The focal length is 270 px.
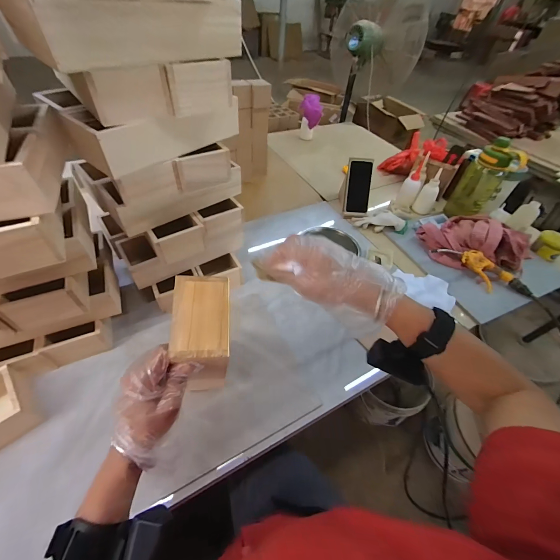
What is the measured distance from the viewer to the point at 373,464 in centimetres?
99.5

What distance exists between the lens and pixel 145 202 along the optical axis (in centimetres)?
48.8

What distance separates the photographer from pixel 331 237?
0.751 metres

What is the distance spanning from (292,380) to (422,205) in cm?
84.0

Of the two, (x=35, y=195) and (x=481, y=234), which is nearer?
(x=35, y=195)

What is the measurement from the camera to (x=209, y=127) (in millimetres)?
478

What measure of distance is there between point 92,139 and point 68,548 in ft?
1.482

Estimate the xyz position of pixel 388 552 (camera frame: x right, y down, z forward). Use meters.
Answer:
(0.084, 0.212, 0.210)

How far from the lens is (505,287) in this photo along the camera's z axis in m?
0.756

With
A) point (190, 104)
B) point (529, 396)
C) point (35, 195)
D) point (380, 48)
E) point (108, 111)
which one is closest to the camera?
point (529, 396)

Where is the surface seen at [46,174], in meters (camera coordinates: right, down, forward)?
(-0.303, -0.136, 0.351)

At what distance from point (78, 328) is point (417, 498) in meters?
1.180

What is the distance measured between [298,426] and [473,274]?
652 millimetres

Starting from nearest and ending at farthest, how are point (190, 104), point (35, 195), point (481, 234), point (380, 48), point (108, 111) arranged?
1. point (35, 195)
2. point (108, 111)
3. point (190, 104)
4. point (481, 234)
5. point (380, 48)

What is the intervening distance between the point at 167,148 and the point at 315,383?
1.670ft

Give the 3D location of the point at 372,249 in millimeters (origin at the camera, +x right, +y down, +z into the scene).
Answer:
(288, -97, 847)

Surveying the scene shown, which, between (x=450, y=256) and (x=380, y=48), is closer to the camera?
(x=450, y=256)

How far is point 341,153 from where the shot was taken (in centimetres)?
127.7

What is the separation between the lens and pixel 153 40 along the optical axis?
0.343 metres

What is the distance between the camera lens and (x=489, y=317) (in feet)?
2.345

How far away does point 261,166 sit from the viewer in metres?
1.072

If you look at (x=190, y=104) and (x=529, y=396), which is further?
(x=190, y=104)

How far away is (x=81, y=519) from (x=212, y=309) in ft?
0.729
